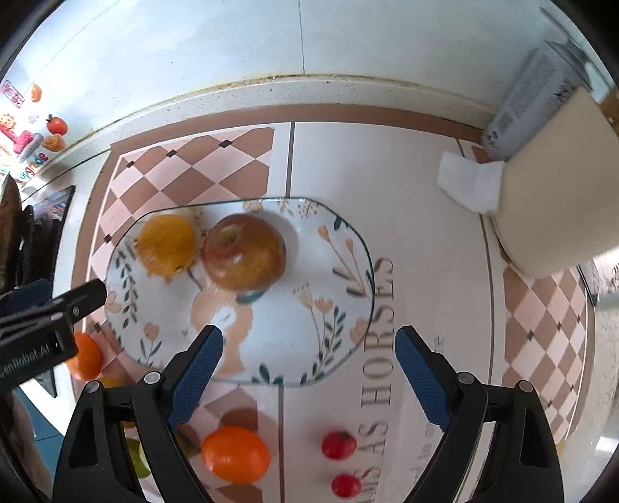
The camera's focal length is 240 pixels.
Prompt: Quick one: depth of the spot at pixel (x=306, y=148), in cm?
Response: About 25.2 cm

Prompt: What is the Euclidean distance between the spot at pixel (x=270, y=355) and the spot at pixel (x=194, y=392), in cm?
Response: About 12.2 cm

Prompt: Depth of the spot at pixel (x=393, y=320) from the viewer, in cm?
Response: About 20.7 cm

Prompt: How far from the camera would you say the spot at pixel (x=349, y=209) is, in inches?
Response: About 9.2 in

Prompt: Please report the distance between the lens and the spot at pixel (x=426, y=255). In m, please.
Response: About 0.219 m

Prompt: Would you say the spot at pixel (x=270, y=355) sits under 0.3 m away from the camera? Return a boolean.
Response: True

